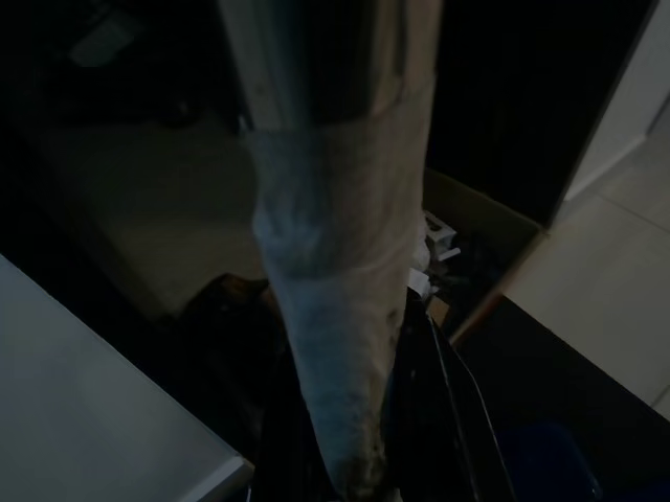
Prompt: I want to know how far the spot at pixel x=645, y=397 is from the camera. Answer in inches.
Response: 26.6 inches

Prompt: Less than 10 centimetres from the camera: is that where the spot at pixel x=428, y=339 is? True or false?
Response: True

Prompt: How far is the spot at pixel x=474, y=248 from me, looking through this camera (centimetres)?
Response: 80.0 centimetres

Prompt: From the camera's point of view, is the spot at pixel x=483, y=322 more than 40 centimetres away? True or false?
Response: True

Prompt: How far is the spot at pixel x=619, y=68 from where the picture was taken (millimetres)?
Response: 608 millimetres

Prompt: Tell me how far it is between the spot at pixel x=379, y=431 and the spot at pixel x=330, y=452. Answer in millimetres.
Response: 8 millimetres

